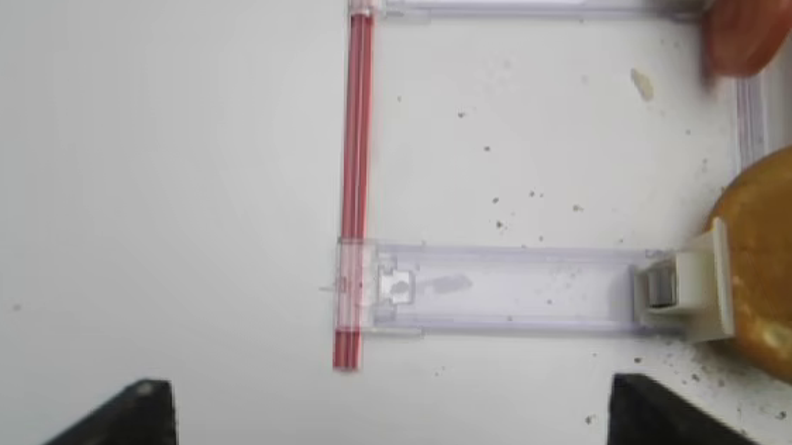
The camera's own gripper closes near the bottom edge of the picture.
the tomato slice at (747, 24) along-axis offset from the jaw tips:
17.1 cm.
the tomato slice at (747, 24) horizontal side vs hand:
Right.
